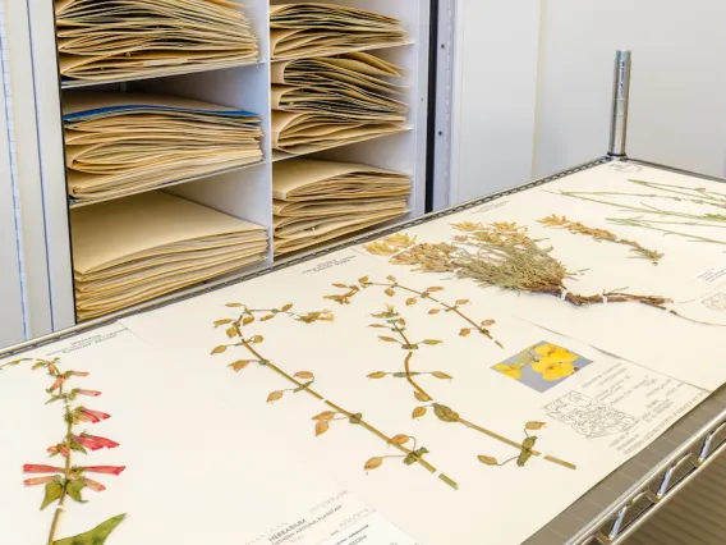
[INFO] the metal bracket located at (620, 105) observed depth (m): 1.941
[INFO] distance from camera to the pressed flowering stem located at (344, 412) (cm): 126.5
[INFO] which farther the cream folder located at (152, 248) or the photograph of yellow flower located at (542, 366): cream folder
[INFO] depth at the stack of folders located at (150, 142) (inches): 74.4
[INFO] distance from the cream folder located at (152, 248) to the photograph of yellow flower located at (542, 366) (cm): 75.5
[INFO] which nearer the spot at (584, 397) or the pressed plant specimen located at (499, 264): spot at (584, 397)
